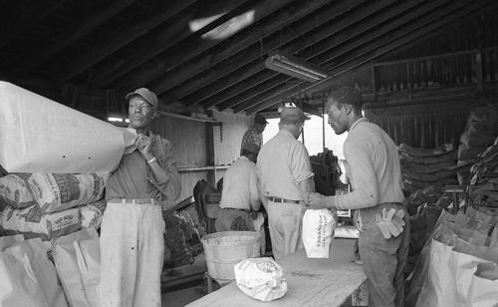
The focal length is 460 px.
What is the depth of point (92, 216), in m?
4.10
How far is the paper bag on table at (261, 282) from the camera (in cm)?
235.5
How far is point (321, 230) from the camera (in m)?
2.93
